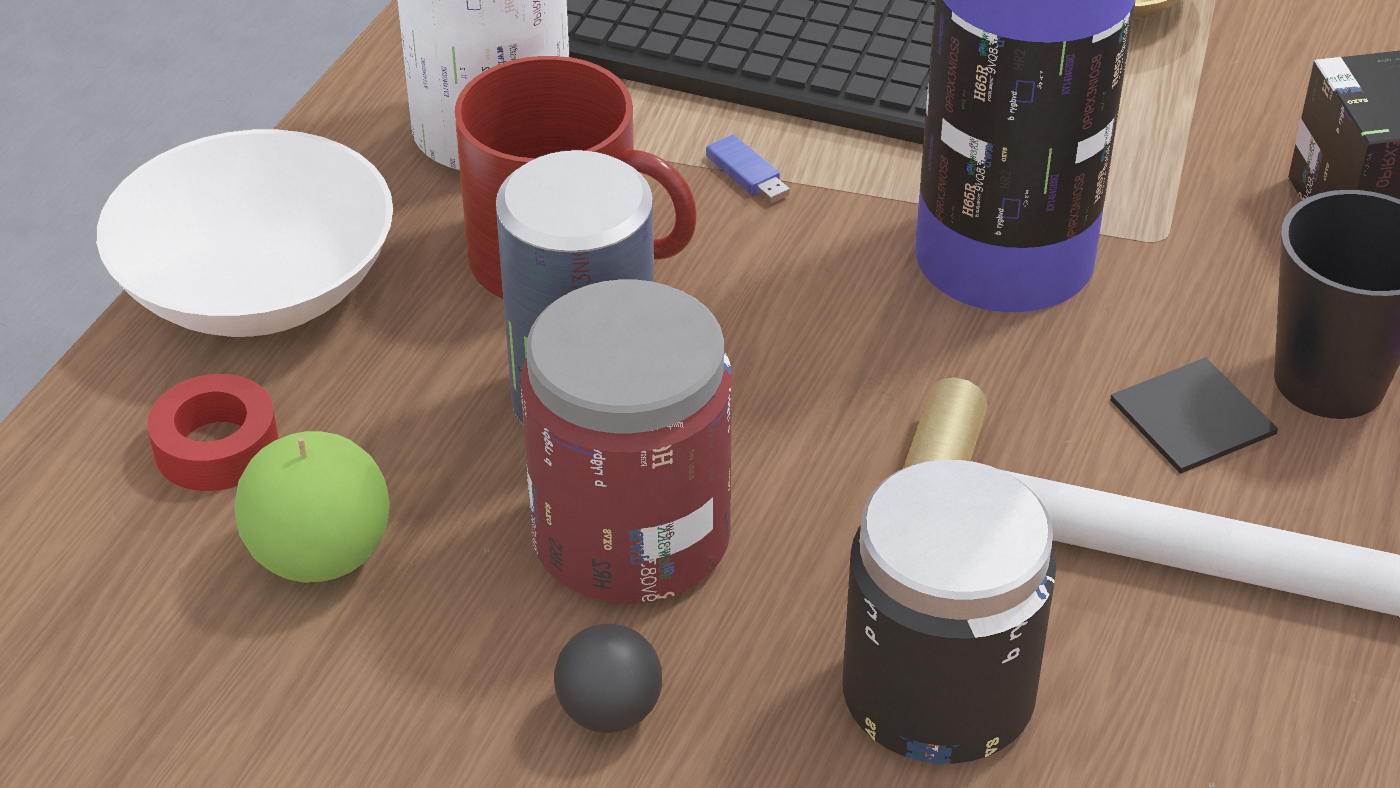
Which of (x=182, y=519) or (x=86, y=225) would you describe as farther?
(x=86, y=225)

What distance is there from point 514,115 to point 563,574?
26.3cm

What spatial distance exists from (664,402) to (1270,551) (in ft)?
0.872

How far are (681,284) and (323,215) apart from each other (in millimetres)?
180

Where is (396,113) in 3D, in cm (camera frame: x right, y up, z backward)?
(-16.0, 14.8, -121.2)

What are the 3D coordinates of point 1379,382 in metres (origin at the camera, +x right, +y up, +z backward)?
(0.304, 0.005, -1.029)

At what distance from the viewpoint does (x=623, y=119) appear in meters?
1.063

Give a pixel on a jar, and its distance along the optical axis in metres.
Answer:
(948, 611), 0.840 metres

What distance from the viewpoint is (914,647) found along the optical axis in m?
0.854

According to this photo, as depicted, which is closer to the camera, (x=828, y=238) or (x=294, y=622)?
(x=294, y=622)

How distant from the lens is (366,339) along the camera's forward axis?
1.084 meters

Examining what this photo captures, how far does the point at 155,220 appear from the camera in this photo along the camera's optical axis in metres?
1.114

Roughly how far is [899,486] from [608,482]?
0.117 meters

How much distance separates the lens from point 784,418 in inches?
41.15

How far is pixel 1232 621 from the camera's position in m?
0.957

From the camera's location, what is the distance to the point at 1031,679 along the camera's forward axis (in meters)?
0.887

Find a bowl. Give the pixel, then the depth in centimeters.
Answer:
(246,230), 113.4 centimeters

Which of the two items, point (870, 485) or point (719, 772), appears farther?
point (870, 485)

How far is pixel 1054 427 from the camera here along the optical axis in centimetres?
104.1
